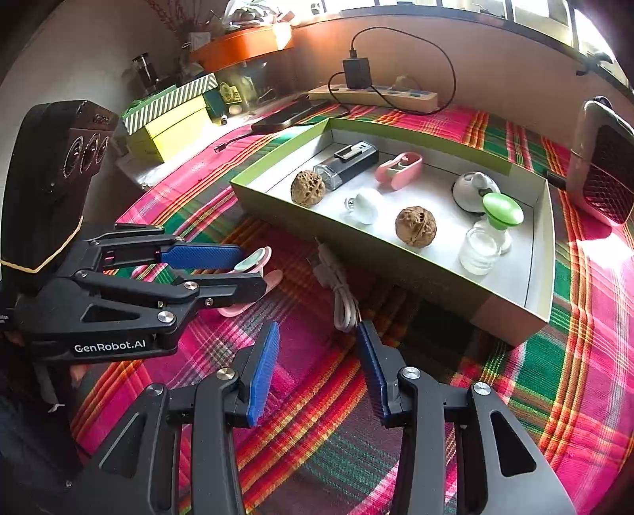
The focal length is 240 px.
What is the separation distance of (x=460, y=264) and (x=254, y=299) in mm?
135

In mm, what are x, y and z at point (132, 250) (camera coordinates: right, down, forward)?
(-120, -10, 128)

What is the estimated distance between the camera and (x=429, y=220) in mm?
142

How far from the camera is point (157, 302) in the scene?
95 millimetres

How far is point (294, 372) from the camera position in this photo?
124 millimetres

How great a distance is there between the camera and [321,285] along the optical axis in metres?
0.155

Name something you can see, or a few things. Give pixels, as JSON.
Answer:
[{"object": "coiled white cable", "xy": [341, 293]}]

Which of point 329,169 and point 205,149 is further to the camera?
point 205,149

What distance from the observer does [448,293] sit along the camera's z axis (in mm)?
113

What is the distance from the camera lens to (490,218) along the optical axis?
13.2 centimetres

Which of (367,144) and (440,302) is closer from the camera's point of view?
(440,302)

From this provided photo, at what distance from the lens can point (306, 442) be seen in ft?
0.325

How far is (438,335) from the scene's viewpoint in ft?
0.393

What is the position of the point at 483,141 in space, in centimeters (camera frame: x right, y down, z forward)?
(23.0, -17.0, 24.3)

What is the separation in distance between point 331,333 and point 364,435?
0.197 ft

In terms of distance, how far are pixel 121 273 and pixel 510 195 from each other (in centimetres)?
40.6

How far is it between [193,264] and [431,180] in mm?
210
